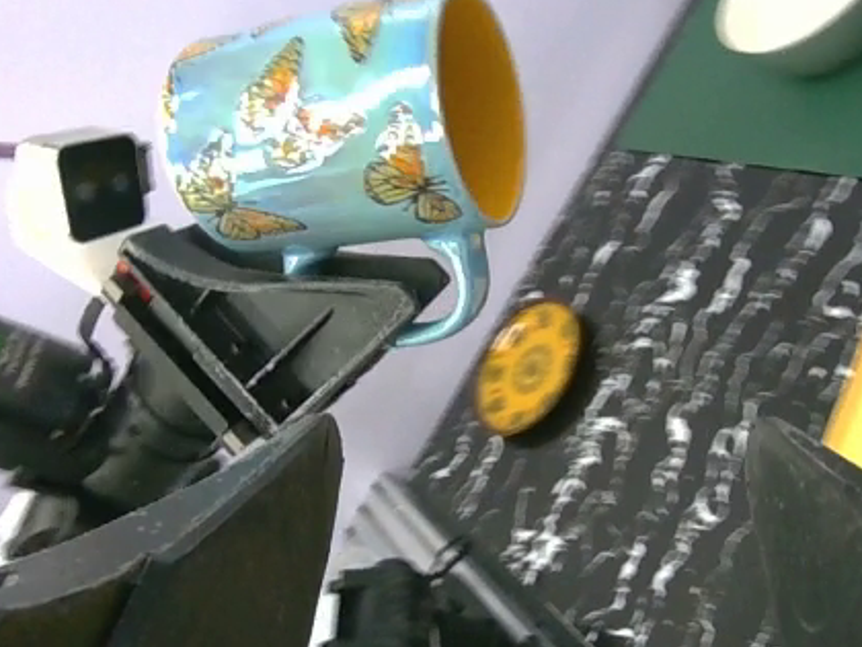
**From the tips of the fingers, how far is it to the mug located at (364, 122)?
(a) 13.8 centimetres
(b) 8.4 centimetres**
a

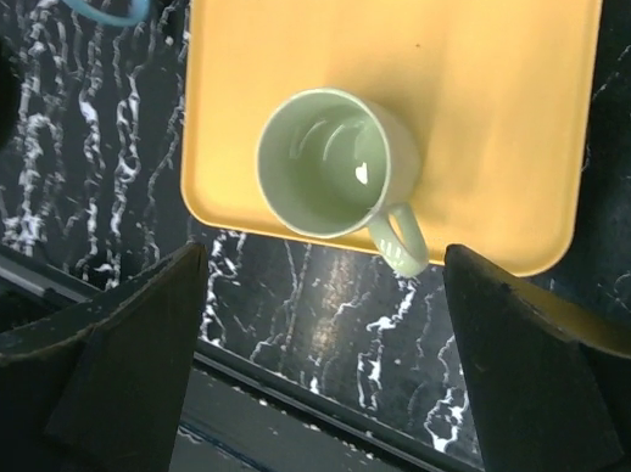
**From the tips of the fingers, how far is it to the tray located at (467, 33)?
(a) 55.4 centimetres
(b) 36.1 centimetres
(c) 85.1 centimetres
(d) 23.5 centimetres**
d

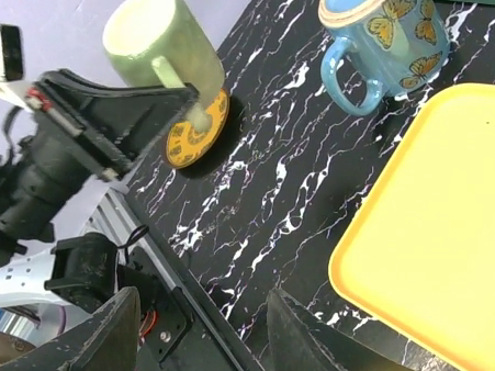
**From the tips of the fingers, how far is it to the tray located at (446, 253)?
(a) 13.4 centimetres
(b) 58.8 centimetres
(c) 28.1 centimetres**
c

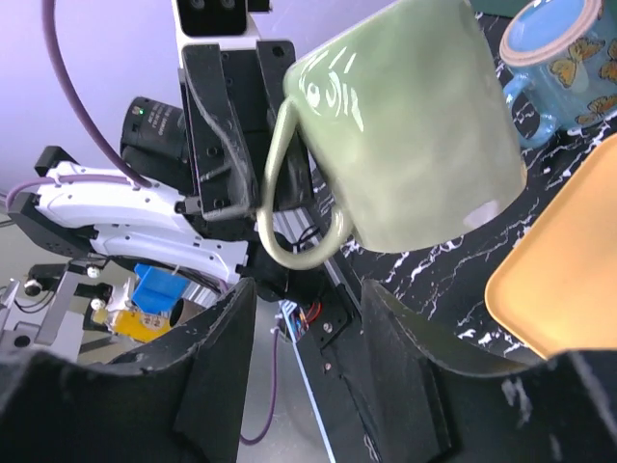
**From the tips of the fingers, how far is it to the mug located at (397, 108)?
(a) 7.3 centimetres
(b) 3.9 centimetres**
a

